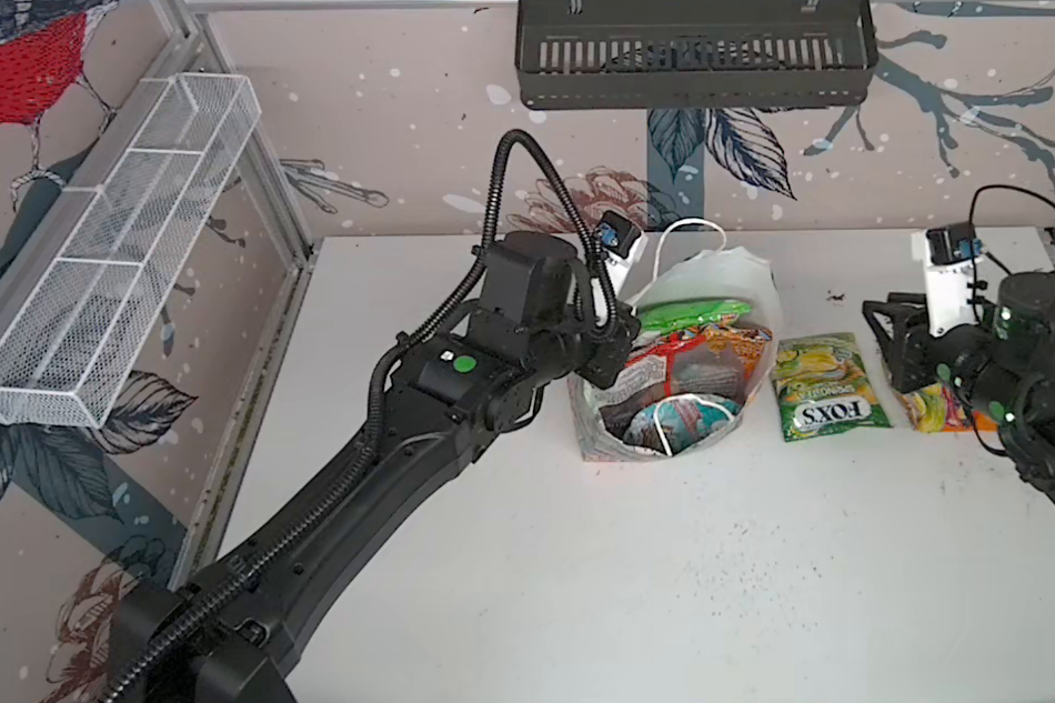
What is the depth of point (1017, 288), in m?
0.60
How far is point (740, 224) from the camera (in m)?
1.25
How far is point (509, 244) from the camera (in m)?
0.60
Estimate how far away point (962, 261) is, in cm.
65.8
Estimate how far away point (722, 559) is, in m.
0.91
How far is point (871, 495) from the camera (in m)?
0.96
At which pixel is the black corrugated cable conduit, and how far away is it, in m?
(476, 262), 0.600 m
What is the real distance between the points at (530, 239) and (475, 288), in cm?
5.7
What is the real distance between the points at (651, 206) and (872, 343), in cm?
38.8
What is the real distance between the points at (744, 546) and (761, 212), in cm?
52.9
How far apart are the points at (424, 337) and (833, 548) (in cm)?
56.0
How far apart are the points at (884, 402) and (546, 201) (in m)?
0.57
